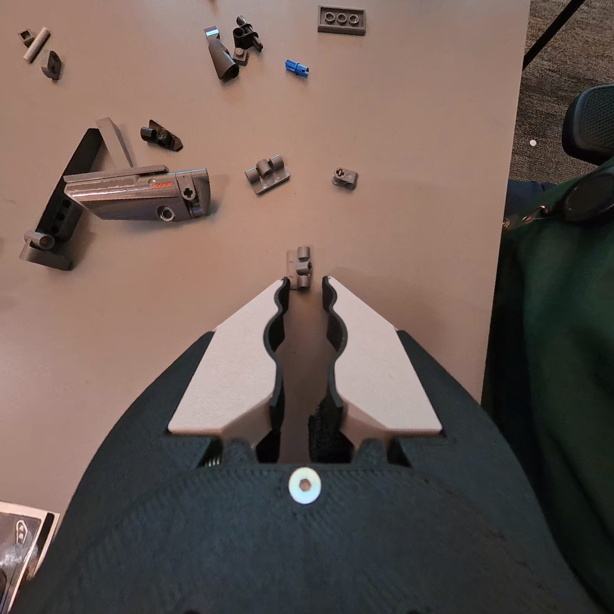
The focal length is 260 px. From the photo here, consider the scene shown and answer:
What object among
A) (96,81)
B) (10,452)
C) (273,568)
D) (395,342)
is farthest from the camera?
(96,81)

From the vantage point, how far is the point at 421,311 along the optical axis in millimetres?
160

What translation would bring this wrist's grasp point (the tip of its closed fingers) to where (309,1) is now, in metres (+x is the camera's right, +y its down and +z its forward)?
(0.001, -0.192, 0.023)

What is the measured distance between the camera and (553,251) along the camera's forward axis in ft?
0.494

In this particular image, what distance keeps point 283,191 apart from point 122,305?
118 millimetres

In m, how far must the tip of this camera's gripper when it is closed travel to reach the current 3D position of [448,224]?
0.100

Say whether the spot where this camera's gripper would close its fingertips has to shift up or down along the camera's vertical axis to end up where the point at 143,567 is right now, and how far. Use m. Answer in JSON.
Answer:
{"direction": "down", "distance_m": 0.056}

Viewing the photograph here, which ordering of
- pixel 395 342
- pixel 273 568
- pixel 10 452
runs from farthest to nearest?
pixel 10 452 > pixel 395 342 > pixel 273 568

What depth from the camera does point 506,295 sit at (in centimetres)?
17.6

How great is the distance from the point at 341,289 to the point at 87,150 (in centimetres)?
16.8

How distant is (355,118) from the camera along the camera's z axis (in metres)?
0.169

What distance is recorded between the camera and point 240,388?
7.3 centimetres

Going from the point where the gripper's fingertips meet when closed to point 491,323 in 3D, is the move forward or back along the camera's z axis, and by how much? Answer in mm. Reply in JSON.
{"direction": "forward", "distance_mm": 30}

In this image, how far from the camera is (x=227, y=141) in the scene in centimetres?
16.3

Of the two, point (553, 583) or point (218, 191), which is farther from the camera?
point (218, 191)

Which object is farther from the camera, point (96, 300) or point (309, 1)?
point (309, 1)

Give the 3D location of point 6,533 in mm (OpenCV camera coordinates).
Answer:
(-157, 119, 135)

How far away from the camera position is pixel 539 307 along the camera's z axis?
14.3cm

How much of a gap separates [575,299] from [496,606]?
0.496 feet

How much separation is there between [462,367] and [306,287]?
107 millimetres

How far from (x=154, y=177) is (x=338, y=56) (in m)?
0.147

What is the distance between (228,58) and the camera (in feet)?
0.522

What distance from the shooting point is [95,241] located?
6.00 inches

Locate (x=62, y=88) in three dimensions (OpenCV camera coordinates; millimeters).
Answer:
(-152, -136, 160)

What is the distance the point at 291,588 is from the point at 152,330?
0.475ft

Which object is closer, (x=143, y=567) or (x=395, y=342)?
(x=143, y=567)

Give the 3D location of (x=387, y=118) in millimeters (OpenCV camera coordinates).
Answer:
(53, -124, 170)
